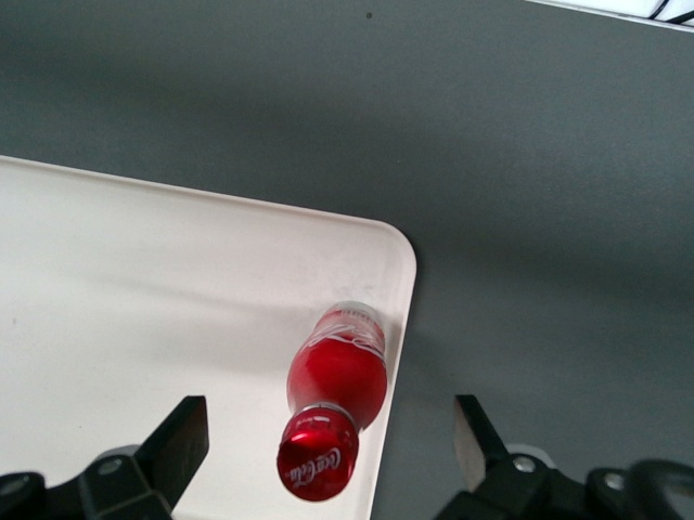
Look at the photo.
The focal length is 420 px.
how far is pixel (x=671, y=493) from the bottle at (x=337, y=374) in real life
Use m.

Close to 0.122 m.

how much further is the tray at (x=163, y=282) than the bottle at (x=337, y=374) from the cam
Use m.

Estimated 0.137 m.

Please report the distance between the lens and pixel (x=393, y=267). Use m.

Approximately 0.317 m.

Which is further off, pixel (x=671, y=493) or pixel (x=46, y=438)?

Pixel (x=46, y=438), by depth.

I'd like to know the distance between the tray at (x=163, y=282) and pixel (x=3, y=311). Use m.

0.134 m

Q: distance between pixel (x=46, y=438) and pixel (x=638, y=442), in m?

Straight line: 0.470 m.

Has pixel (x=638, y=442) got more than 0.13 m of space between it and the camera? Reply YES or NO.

YES

